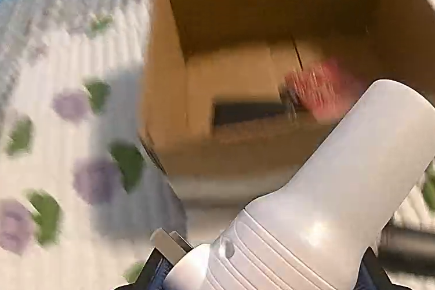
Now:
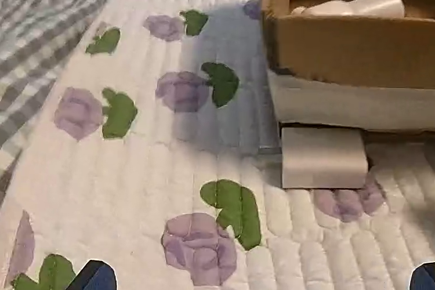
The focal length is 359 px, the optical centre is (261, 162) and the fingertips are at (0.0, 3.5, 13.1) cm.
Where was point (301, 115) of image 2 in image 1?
[195, 196]
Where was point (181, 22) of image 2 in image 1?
[86, 96]
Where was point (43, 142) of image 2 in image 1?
out of view
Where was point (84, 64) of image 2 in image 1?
[7, 168]
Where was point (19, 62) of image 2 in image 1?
out of view
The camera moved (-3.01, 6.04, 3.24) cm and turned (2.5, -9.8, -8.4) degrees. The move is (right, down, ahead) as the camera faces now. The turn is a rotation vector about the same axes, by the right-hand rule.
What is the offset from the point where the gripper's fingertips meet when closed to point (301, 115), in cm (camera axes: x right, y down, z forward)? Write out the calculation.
Match in image 1: (195, 196)
Lens distortion: small
With the camera's turn undone = (195, 196) rotated by (-2.5, 9.8, 8.4) degrees = (251, 206)
Disparity in y = 206 - 115 = 91 px
Pixels from centre = 206 - 162 = 44 px
Depth = (focal length · move down - pixels from centre · move ahead) / disparity = (359 · 6.04 - 44 · 3.24) / 91 = (2168.36 - 142.56) / 91 = 2025.8 / 91 = 22.3 cm
Right of the camera = (x - centre x) · depth / focal length = (301 - 261) · 22.3 / 359 = 2.5 cm
Down from the camera = (y - centre y) · depth / focal length = (115 - 162) · 22.3 / 359 = -2.9 cm
From the fingertips = (right, down, depth) - fingertips = (2.5, -2.9, 22.3) - (0.0, 3.5, 13.1) = (2.5, -6.4, 9.2) cm
Between the fingers? no
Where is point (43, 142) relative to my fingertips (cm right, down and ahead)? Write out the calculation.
Match in image 1: out of view, so can't triangulate
Estimated depth ≈ 16.3 cm
Right of the camera ≈ -11.4 cm
Down from the camera ≈ -1.1 cm
From the fingertips = (right, down, depth) - fingertips = (-11.4, -1.1, 16.3) - (0.0, 3.5, 13.1) = (-11.4, -4.6, 3.2) cm
Between the fingers? no
